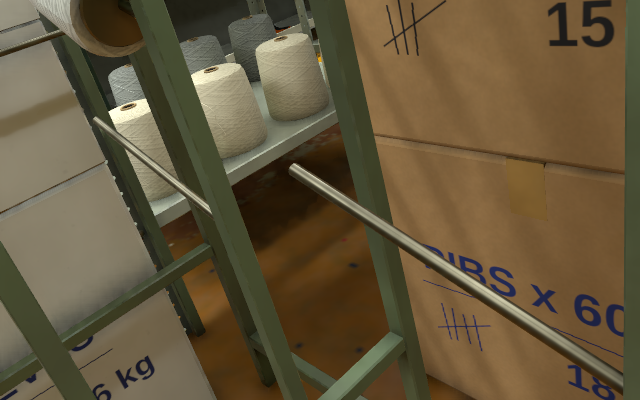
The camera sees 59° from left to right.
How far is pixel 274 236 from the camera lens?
1.510 metres

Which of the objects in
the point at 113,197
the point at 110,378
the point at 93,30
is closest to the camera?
the point at 93,30

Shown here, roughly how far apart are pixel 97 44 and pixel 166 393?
697 millimetres

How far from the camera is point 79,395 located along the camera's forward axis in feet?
1.230

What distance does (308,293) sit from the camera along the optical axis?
49.41 inches

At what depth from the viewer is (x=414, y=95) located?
67.5 centimetres

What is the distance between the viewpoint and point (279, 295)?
4.183 ft

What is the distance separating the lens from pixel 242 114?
1.254 m

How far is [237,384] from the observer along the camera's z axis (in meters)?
1.064

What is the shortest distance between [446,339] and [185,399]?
451mm

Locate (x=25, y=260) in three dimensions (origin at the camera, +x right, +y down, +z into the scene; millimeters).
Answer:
(-387, 80, 745)

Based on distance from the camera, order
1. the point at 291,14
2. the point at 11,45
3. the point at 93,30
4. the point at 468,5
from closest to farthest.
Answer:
the point at 93,30 < the point at 468,5 < the point at 11,45 < the point at 291,14

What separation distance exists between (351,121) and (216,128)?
0.804 meters

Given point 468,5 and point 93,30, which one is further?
point 468,5

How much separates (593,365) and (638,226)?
80 millimetres

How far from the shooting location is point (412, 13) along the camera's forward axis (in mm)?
617

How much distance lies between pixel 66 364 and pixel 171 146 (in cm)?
48.4

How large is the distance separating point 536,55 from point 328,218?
1019mm

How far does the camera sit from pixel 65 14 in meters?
0.374

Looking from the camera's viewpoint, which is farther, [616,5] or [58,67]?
[58,67]

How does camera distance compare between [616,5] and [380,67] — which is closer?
[616,5]

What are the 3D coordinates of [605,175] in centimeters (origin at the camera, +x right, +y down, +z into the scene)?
(27.7, -2.4, 55.1)

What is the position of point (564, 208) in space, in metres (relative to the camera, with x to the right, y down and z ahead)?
(0.259, 0.009, 0.600)
